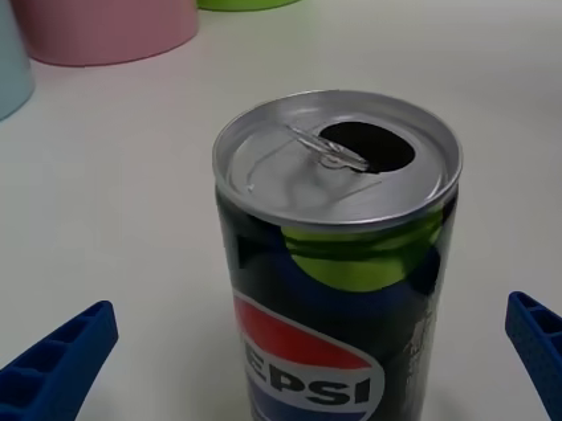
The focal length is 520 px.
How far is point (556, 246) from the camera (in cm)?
22.8
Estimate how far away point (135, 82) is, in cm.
38.6
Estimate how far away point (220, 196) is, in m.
0.103
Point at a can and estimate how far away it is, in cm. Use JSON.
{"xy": [338, 295], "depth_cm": 9.9}
